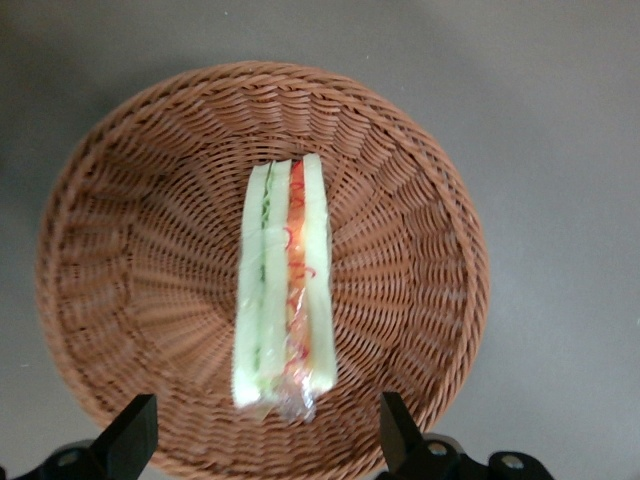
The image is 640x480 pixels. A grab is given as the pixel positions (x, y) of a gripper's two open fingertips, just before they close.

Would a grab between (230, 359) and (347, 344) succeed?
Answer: Yes

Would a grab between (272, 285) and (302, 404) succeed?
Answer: No

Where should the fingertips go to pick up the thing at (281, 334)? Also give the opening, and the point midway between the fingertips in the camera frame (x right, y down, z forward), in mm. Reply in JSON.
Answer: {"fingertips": [[205, 305], [361, 276]], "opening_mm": 88, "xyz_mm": [-22, 26, 215]}

